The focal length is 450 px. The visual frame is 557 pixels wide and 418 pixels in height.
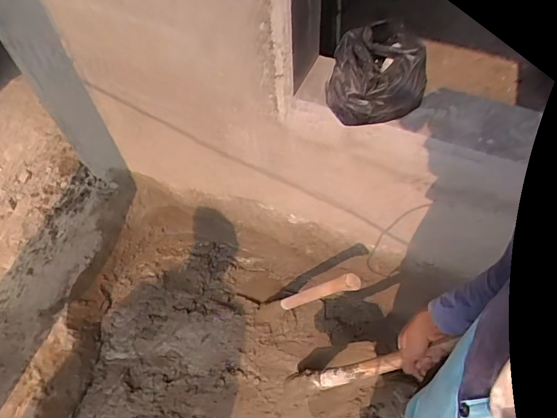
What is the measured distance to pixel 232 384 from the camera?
141.3cm

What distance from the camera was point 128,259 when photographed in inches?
65.13

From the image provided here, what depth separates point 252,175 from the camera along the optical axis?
1257mm

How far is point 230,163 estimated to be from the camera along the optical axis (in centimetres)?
124.4

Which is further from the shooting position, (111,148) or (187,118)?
(111,148)

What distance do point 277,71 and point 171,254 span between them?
95.6 centimetres

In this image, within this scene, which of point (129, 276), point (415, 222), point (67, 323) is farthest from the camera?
point (129, 276)

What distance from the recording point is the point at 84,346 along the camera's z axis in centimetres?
140.1

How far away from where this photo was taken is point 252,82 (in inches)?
37.11

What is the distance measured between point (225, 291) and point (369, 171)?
2.477 feet

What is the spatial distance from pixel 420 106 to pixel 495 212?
0.961 feet

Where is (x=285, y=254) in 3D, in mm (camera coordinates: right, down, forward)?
(24, 152, 1500)

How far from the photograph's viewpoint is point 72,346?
137.5 centimetres

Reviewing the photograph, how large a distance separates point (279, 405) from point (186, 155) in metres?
0.826

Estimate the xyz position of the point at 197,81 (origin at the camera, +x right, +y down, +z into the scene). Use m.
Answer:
(-0.182, -0.286, 1.008)

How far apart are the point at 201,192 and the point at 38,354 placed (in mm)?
679

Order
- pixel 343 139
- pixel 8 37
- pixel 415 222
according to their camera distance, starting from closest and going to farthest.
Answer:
pixel 343 139
pixel 415 222
pixel 8 37

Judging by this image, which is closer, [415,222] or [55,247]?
[415,222]

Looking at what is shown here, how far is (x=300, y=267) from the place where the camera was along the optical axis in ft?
4.947

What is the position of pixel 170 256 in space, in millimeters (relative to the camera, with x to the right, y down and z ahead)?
(-392, 174, 1637)

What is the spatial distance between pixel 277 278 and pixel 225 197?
354 millimetres

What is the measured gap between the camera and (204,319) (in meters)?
1.465

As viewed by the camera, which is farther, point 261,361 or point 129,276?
point 129,276
